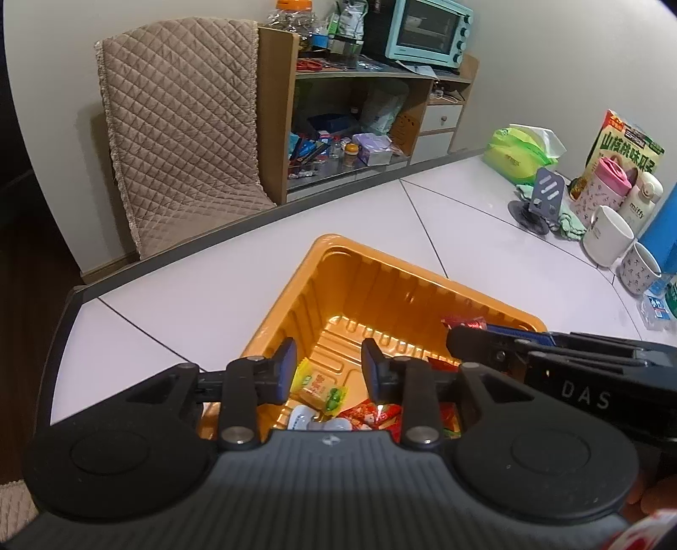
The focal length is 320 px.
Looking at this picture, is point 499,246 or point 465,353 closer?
point 465,353

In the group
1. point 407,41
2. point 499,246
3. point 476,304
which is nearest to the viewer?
point 476,304

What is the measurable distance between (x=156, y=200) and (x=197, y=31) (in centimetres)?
48.9

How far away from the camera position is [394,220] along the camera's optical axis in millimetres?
401

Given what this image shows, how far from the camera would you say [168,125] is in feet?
2.273

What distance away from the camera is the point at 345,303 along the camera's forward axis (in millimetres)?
278

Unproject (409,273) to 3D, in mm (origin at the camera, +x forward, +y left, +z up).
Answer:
(244, -62, -5)

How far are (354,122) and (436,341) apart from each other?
110.9cm

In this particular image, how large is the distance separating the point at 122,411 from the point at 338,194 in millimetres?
391

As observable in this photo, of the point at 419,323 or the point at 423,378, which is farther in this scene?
the point at 419,323

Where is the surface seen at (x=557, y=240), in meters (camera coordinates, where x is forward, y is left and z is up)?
(0.442, -0.391, 0.046)

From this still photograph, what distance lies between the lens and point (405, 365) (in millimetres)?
100

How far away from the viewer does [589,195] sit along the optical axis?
0.464 m

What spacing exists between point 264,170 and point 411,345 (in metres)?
0.818

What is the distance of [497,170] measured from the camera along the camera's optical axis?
567 mm

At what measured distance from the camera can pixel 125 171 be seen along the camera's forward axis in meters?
0.680

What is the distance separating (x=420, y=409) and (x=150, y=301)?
0.279 meters

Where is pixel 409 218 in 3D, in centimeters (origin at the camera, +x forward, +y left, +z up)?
(40.8, -10.4, 6.5)

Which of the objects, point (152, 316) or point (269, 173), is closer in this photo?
point (152, 316)

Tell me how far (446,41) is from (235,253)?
1238mm

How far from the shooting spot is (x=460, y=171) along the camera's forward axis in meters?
0.536

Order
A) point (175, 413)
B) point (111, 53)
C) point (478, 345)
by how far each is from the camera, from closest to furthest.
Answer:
point (175, 413)
point (478, 345)
point (111, 53)

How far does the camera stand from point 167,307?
267mm
